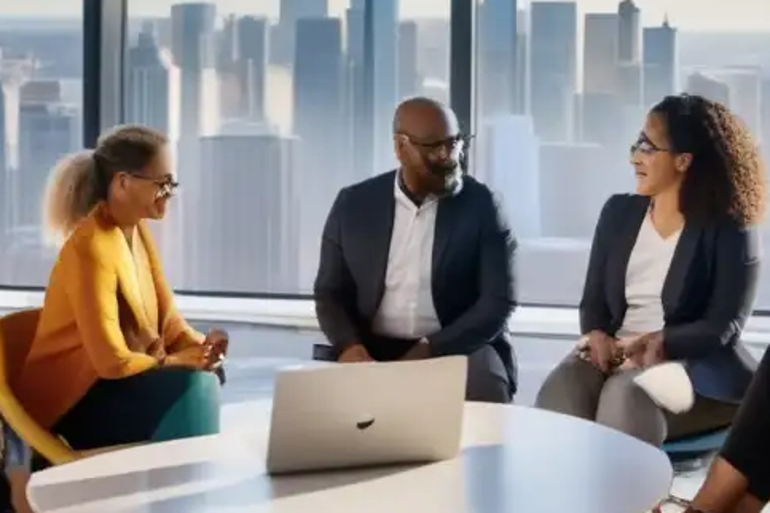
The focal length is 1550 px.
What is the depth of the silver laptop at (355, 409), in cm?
291.8
